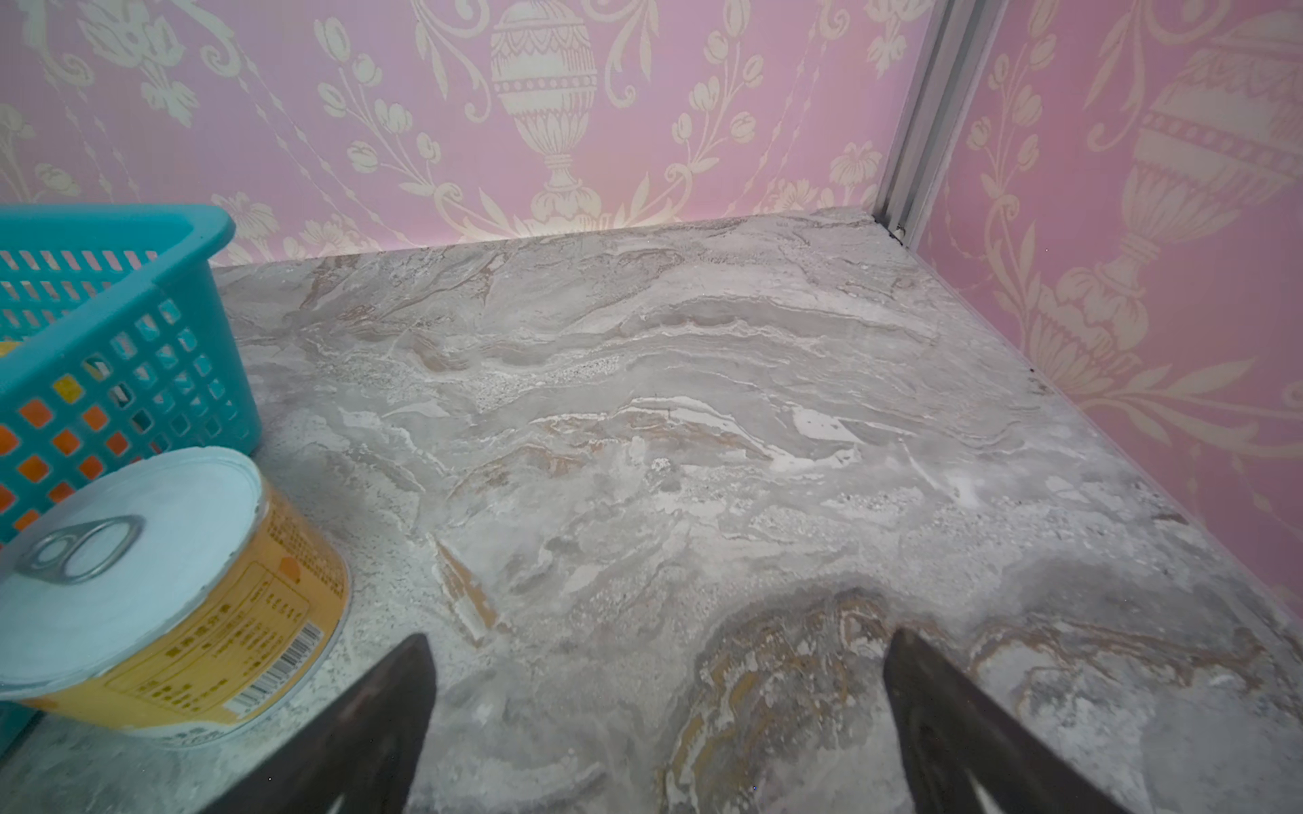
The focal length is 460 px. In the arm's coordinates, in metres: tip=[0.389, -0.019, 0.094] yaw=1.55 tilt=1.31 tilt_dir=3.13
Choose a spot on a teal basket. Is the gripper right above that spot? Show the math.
Teal basket: pixel (124, 382)
Spot straight below the gripper: (659, 762)
Error right in the picture ≈ -0.194 m
Error up in the picture ≈ 0.093 m
Picture right, in the arm's axes = (cos(yaw), sin(yaw)) = (cos(1.55), sin(1.55)) = (0.021, 1.000)
Picture up, in the arm's axes = (-sin(yaw), cos(yaw)) = (-1.000, 0.021)
Move = error right × picture right + error up × picture up = -0.194 × (0.021, 1.000) + 0.093 × (-1.000, 0.021) = (-0.097, -0.192) m
Target = tip + move = (0.389, -0.019) + (-0.097, -0.192) = (0.292, -0.211) m
Length of the move = √((-0.097)² + (-0.192)²) = 0.215 m
Lined up (within 0.02 m)? 0.215 ≥ 0.02, so no
